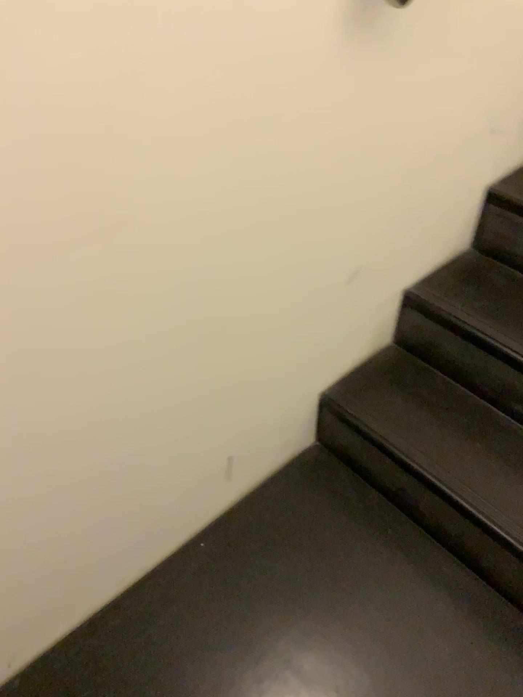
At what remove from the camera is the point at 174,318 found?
0.89 meters

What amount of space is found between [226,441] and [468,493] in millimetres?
500

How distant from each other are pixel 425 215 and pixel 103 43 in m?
0.87

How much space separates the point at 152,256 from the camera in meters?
0.79

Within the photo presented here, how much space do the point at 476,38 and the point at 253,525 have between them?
1.08m

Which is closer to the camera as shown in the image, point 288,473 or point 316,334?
point 316,334

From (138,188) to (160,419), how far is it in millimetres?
431

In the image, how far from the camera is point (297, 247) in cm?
102

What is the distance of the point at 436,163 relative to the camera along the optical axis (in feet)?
3.93

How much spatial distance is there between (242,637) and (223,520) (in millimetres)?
258

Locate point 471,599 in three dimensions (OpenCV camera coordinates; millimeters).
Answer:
(433, 529, 1202)

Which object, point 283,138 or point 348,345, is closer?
point 283,138

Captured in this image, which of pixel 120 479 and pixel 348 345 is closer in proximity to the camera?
pixel 120 479

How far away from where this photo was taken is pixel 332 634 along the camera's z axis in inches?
45.3

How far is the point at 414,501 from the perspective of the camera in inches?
50.6

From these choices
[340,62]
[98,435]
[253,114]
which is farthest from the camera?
[98,435]

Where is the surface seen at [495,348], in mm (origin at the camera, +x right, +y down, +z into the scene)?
(511, 16, 1271)

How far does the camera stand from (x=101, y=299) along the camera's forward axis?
770 millimetres

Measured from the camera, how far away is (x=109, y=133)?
65 centimetres

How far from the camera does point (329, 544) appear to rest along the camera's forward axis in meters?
1.29

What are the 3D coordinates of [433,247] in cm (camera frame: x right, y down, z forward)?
(42, -23, 142)

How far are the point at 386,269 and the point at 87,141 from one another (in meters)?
0.82

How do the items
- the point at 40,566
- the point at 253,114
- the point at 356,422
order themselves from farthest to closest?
the point at 356,422
the point at 40,566
the point at 253,114
